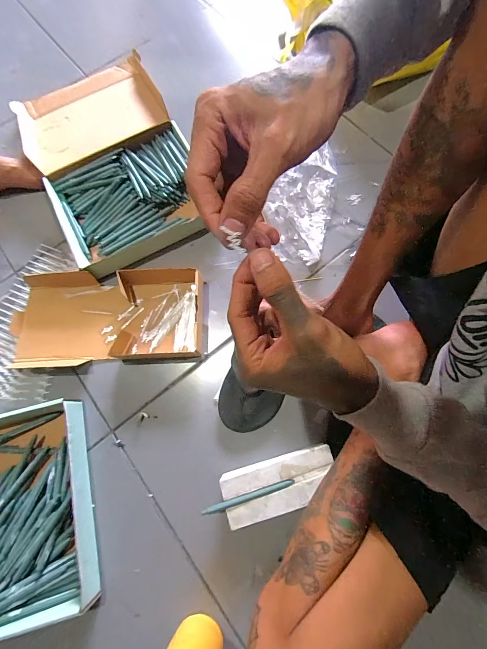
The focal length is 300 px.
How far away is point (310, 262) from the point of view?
0.58m

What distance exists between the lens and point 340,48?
0.17 meters

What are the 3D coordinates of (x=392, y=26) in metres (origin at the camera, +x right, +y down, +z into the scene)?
(0.098, -0.196, 0.191)

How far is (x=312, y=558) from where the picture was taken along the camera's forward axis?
377mm

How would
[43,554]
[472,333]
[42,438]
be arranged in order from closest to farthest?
[472,333]
[43,554]
[42,438]

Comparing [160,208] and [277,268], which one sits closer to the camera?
[277,268]

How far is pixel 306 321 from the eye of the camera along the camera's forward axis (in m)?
0.19

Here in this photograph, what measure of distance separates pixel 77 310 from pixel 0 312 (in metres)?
0.16

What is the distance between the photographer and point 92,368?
0.58 m

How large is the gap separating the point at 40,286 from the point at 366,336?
62.5 centimetres

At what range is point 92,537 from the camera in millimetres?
479

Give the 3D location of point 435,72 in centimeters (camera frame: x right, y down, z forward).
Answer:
(16.6, -21.7, 24.9)

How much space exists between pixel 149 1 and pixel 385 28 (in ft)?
5.46

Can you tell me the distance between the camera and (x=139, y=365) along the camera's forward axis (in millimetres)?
575

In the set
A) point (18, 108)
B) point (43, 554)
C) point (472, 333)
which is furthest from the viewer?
point (18, 108)

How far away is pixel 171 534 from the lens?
1.584ft

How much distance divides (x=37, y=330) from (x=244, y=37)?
88.3 cm

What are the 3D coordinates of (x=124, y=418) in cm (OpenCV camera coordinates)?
(-21.1, 16.7, 54.8)

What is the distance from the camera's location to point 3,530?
48.9 cm

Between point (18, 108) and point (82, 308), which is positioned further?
point (18, 108)

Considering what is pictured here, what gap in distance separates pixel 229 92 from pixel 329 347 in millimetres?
170

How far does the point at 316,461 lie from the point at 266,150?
0.44 m
